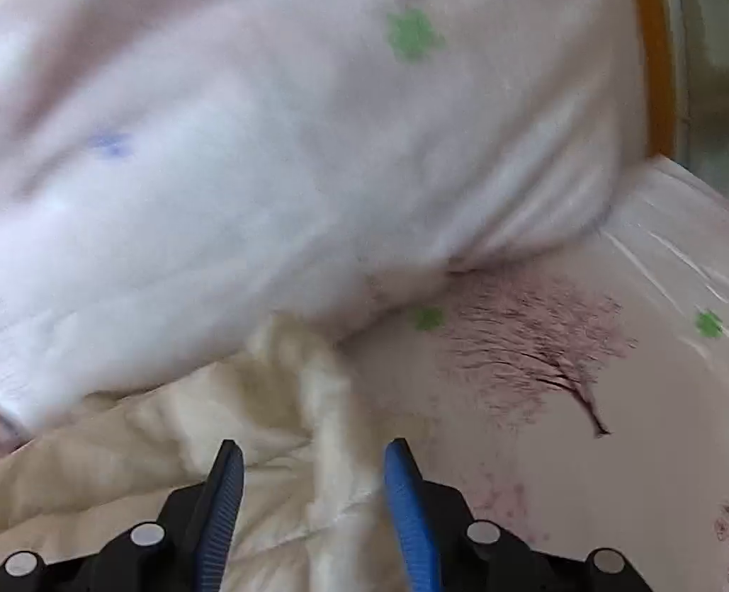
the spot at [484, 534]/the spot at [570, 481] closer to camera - the spot at [484, 534]
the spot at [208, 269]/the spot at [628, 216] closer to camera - the spot at [208, 269]
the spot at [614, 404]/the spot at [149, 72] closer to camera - the spot at [149, 72]
